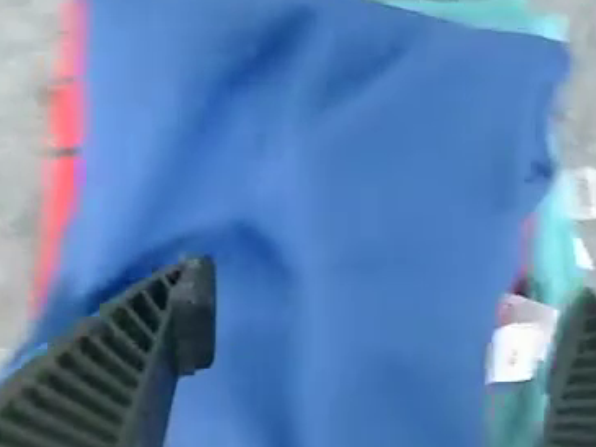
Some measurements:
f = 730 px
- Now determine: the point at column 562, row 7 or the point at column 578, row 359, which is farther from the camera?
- the point at column 562, row 7
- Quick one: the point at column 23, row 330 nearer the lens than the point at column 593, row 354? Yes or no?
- no
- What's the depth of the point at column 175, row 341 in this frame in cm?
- 12.0cm
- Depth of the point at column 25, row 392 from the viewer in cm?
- 9.5cm
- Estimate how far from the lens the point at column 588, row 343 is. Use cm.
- 10.7cm
